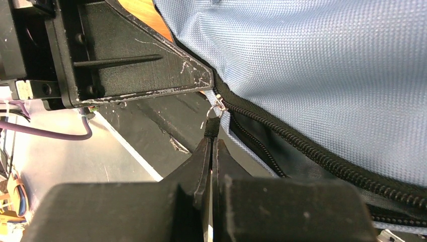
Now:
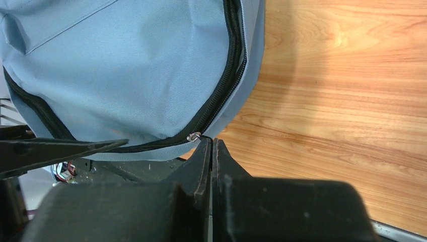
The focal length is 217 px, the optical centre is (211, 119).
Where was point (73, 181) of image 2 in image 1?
[95, 110]
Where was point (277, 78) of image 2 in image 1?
out of view
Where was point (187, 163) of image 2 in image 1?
on the gripper
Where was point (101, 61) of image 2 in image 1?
out of view
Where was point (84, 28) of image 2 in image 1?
out of view
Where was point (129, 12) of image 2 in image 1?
out of view
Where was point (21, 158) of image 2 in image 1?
moved
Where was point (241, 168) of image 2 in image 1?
on the gripper
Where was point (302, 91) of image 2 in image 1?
out of view
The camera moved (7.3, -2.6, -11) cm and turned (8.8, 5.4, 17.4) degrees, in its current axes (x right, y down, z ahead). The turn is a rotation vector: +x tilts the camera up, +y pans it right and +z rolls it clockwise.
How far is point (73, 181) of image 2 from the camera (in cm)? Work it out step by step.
Same point in image 1: (95, 110)
Lens distortion: small
Without the rotation = (95, 110) rotated by (-8.8, -5.4, -17.4) degrees = (73, 185)
Parallax in y = 185 - 181 = 4 px, too small to triangulate
Estimated depth ~ 43.9 cm
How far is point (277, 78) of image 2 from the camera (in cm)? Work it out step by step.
Same point in image 1: out of view, so can't triangulate
Estimated depth ~ 23.9 cm
